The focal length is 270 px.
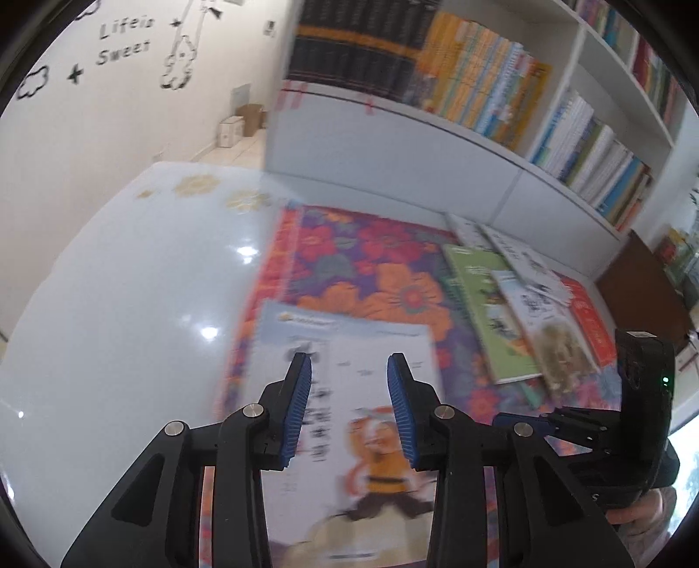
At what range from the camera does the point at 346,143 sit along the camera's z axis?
426 mm

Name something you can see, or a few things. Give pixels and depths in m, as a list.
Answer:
- picture book (350, 437): 0.182 m
- white bookshelf (393, 144): 0.424 m

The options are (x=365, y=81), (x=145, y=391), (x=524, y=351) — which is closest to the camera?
(x=145, y=391)

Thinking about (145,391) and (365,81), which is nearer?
(145,391)

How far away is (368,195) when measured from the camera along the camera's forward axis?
492 millimetres

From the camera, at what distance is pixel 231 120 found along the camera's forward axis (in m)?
2.031

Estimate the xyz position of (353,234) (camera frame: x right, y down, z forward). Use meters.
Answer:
(0.009, -0.079, 0.372)

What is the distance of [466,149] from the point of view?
413mm

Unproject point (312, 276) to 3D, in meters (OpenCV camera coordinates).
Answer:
(-0.040, -0.016, 0.303)

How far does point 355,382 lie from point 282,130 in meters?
0.428

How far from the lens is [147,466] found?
47 mm

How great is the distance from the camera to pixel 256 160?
2.078 m

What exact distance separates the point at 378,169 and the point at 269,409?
47.2 centimetres

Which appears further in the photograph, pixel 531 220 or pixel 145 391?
pixel 531 220

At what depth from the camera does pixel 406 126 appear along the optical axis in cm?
39.6

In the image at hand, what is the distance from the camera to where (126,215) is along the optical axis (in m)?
0.314

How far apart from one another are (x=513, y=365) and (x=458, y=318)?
0.318 ft

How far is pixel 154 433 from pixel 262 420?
0.179 meters
